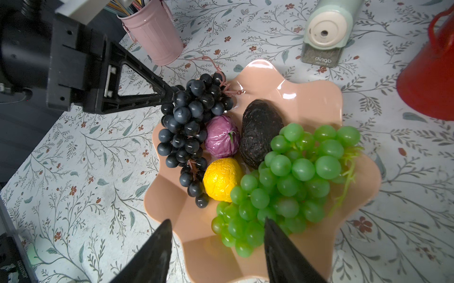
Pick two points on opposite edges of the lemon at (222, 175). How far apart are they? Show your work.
Physical span ~ 5.2 cm
Edge pixels: (212, 198), (231, 158)
Span in pixels = sqrt((231 - 212)**2 + (198 - 158)**2) = 44 px
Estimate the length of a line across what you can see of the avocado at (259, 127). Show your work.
Physical span ~ 8.0 cm
Edge pixels: (243, 160), (270, 105)
Span in pixels = sqrt((270 - 243)**2 + (160 - 105)**2) = 61 px
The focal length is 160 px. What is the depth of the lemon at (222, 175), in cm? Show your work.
Distance = focal length * physical span / span in pixels = 160 * 5.2 / 44 = 18.9 cm
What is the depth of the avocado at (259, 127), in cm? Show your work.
Distance = focal length * physical span / span in pixels = 160 * 8.0 / 61 = 21.0 cm
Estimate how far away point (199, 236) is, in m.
0.180
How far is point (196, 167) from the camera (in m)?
0.215
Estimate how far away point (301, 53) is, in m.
0.267
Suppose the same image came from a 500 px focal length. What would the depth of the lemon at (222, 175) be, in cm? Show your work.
Distance = focal length * physical span / span in pixels = 500 * 5.2 / 44 = 59.1 cm
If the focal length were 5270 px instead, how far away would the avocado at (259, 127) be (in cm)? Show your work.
Distance = focal length * physical span / span in pixels = 5270 * 8.0 / 61 = 691.1 cm
